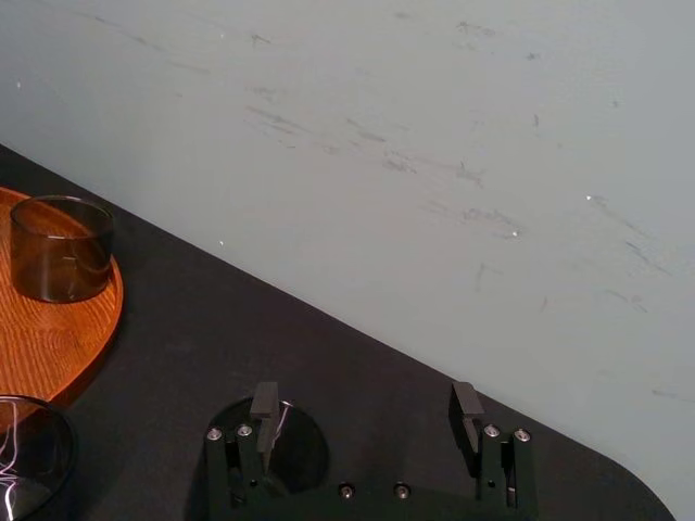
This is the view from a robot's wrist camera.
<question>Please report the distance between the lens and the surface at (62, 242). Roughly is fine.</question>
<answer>Depth: 12 in.</answer>
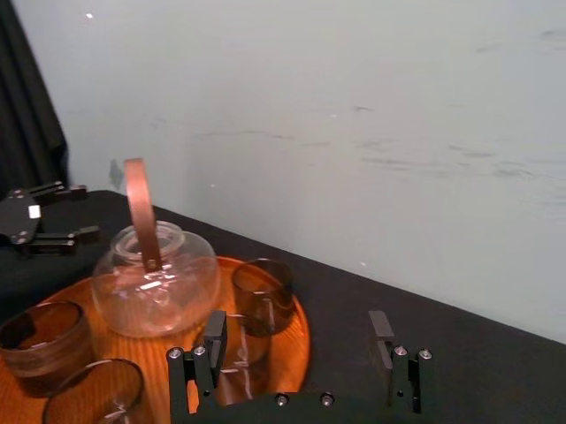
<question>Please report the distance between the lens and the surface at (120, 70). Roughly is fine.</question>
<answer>Depth: 27 in.</answer>
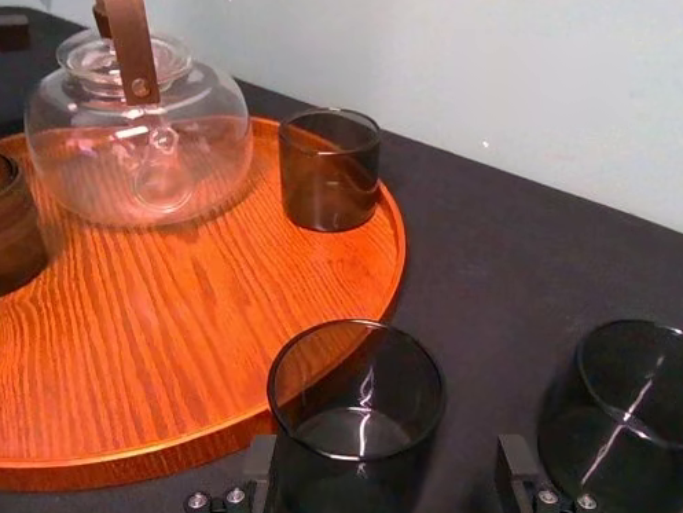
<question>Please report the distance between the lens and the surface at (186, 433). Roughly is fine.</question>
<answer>Depth: 9 in.</answer>
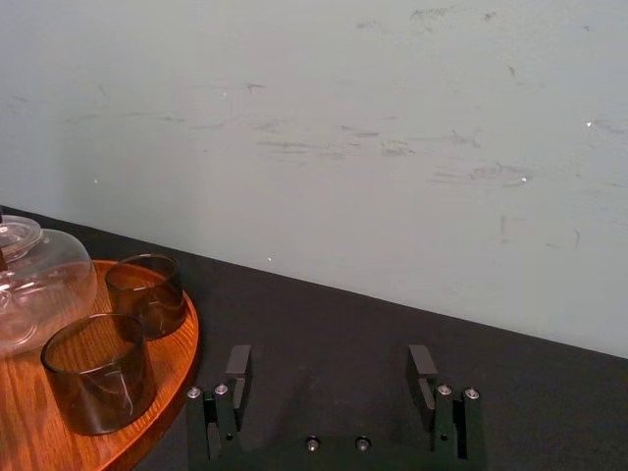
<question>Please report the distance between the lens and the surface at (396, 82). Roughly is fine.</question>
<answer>Depth: 14 in.</answer>
